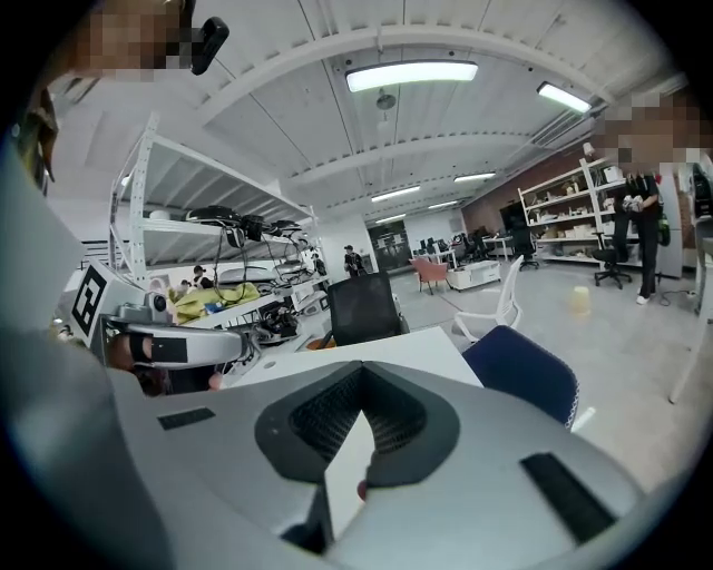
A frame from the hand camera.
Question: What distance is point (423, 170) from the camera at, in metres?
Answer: The depth is 3.58 m.

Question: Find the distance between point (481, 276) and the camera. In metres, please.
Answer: About 2.98 m.

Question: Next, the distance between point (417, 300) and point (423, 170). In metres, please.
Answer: Somewhere around 3.12 m.

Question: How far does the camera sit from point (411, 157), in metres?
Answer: That's 2.91 m.

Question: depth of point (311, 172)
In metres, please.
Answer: Approximately 2.64 m.

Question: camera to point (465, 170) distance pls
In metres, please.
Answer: Roughly 3.75 m.

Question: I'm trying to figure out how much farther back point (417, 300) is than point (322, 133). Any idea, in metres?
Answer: 1.62 m.

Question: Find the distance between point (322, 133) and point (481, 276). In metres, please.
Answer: Looks like 3.72 m.

